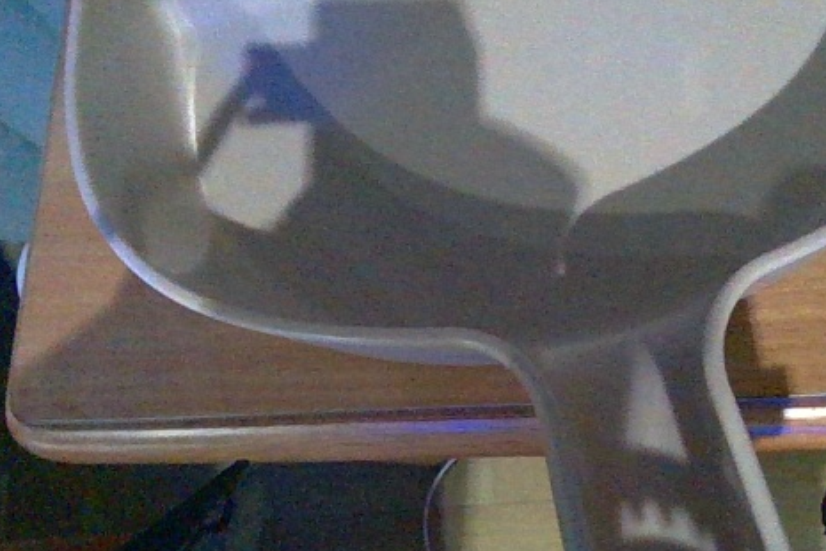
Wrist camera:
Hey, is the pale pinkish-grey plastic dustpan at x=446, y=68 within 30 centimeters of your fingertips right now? yes
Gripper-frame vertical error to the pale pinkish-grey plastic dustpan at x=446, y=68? 3.6 centimeters up
